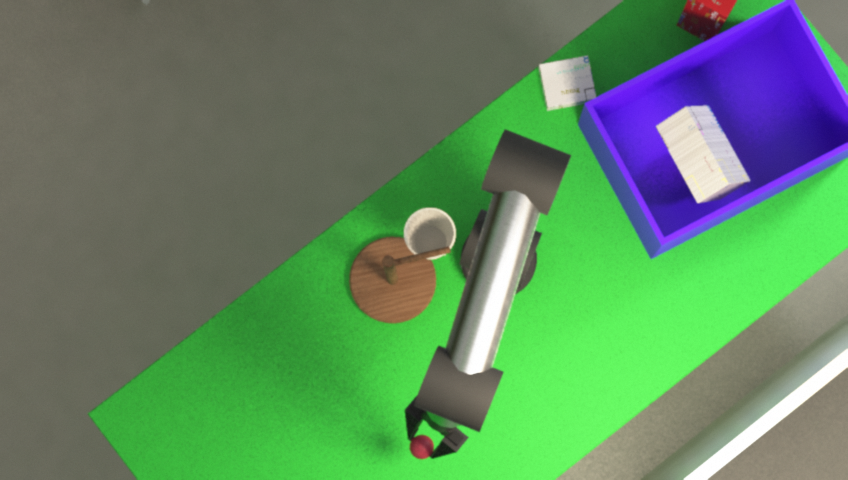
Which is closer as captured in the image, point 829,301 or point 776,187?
point 776,187

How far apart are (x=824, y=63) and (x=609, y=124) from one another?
1.240ft

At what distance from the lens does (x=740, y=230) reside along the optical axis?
3228 mm

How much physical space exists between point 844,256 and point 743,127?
71.0cm

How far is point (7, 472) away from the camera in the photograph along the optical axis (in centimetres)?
381.4

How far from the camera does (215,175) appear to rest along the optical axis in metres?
3.89

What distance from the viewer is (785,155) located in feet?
10.64

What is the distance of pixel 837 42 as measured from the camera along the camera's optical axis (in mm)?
3914

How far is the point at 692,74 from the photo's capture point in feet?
10.71

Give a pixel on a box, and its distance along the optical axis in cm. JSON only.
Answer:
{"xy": [702, 153], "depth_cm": 306.6}

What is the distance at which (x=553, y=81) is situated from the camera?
10.631ft

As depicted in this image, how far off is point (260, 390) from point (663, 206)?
742 millimetres

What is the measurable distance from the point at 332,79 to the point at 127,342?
0.67m

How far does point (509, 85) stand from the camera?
12.832 ft

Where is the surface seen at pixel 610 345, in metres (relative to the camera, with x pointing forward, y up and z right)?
(3.204, -0.176, 0.311)

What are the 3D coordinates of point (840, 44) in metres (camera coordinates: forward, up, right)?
(3.914, 0.398, 0.848)

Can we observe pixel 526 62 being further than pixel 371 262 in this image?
Yes

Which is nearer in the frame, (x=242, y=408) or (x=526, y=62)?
(x=242, y=408)
